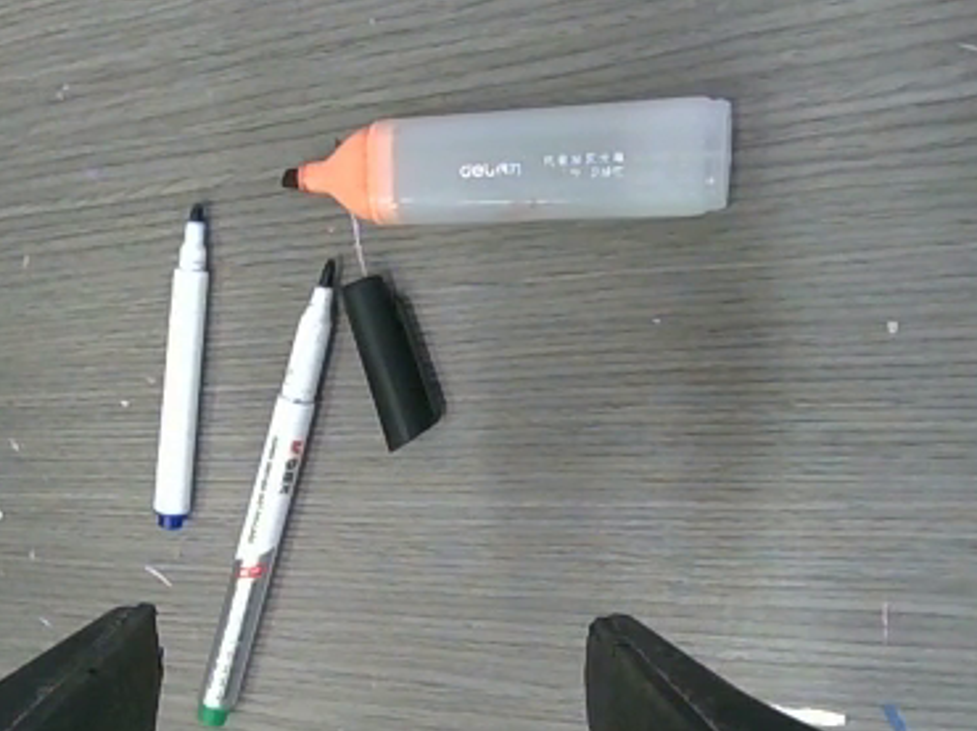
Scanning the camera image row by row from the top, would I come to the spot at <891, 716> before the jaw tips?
No.
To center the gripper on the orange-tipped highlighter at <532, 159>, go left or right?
Confirmed: right.
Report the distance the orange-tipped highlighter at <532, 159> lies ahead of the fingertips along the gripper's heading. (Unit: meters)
0.116 meters or so.
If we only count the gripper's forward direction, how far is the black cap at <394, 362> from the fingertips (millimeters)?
Around 104 millimeters forward.
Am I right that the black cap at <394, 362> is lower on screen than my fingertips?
No.
